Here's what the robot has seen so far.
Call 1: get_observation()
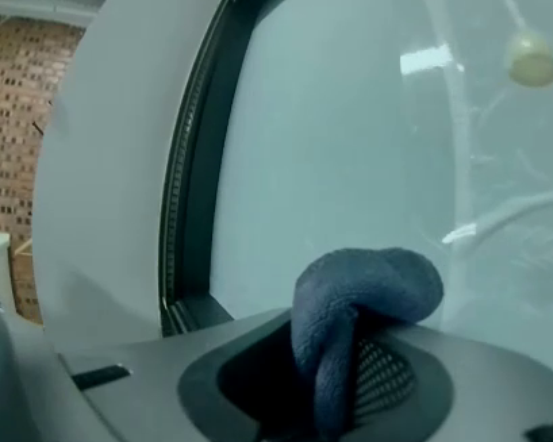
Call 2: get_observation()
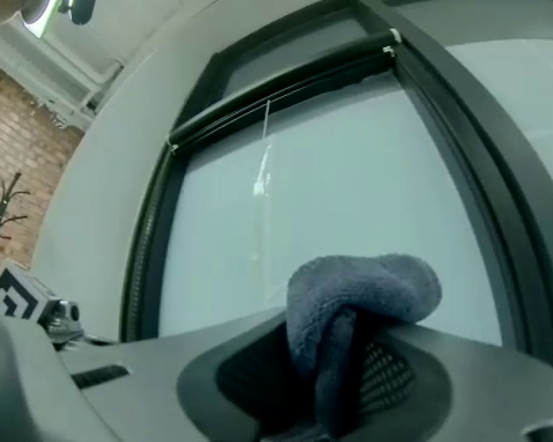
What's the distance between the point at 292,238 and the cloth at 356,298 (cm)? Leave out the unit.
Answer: 34.0
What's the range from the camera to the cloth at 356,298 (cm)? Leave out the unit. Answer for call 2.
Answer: 7.7
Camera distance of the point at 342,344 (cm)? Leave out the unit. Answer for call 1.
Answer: 8.0
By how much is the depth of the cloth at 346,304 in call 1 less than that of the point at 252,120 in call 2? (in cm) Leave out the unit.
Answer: 55.4
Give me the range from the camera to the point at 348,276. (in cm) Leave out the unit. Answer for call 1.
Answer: 7.7
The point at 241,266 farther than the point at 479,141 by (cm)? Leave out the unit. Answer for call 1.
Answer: 23.1
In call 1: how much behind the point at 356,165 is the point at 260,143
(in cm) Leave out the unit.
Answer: 13.2
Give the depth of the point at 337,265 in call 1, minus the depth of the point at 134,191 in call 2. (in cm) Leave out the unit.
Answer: -60.1
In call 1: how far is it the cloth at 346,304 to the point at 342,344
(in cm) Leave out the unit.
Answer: 2.2
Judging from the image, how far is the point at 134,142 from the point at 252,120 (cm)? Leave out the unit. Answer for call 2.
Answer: 48.0
